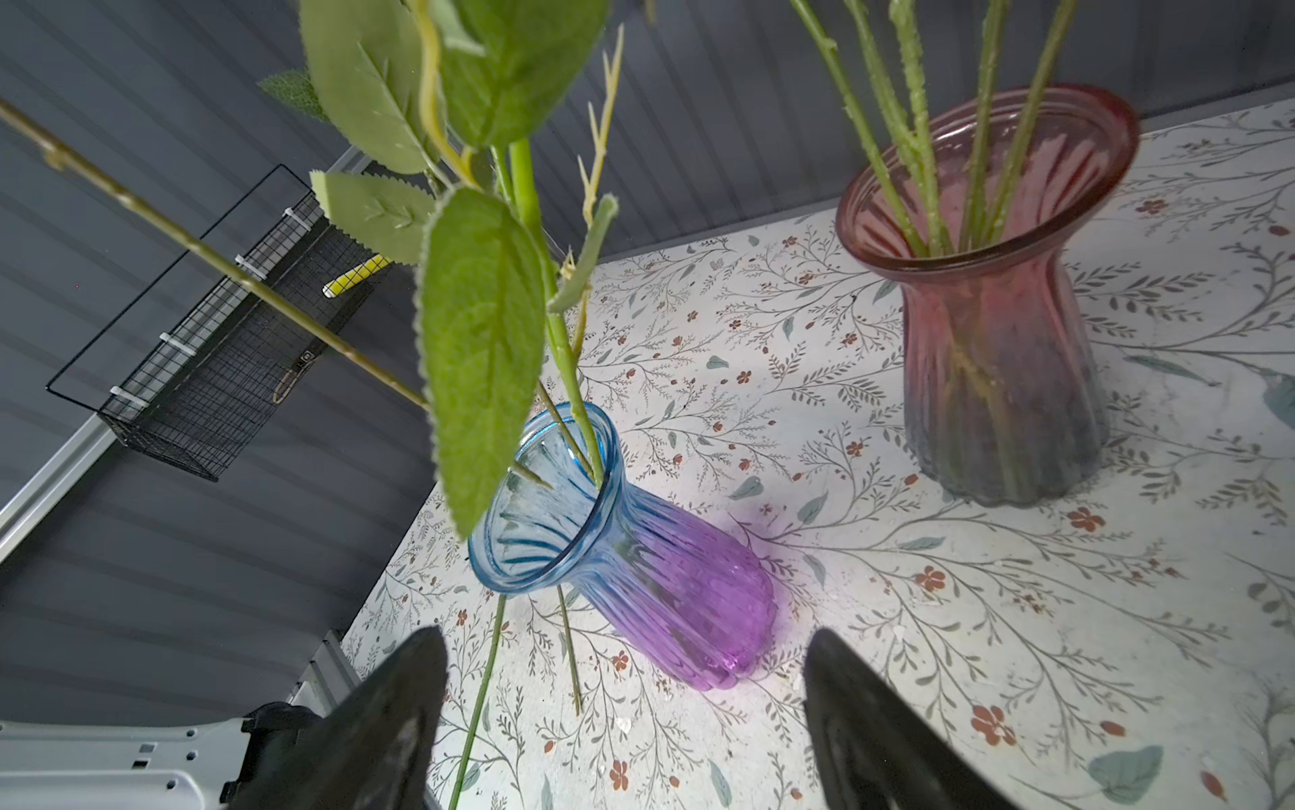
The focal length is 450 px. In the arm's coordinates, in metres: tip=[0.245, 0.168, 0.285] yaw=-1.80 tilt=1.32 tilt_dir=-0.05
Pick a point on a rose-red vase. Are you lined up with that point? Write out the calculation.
Rose-red vase: at (1005, 403)
Where the gripper would land if lowered straight down: (892, 801)
Offset right in the picture ≈ 0.131 m
Offset up in the picture ≈ 0.131 m
Picture right, in the arm's axes = (cos(yaw), sin(yaw)) = (cos(-1.80), sin(-1.80)) = (-0.227, -0.974)
Picture up, in the arm's axes = (-sin(yaw), cos(yaw)) = (0.974, -0.227)
Move = offset right × picture right + offset up × picture up = 0.131 × (-0.227, -0.974) + 0.131 × (0.974, -0.227) = (0.098, -0.157) m
New position = tip + move = (0.245, 0.168) + (0.098, -0.157) = (0.343, 0.011) m
Distance to move = √(0.098² + (-0.157)²) = 0.185 m
Lined up (within 0.02 m)? 0.185 ≥ 0.02, so no
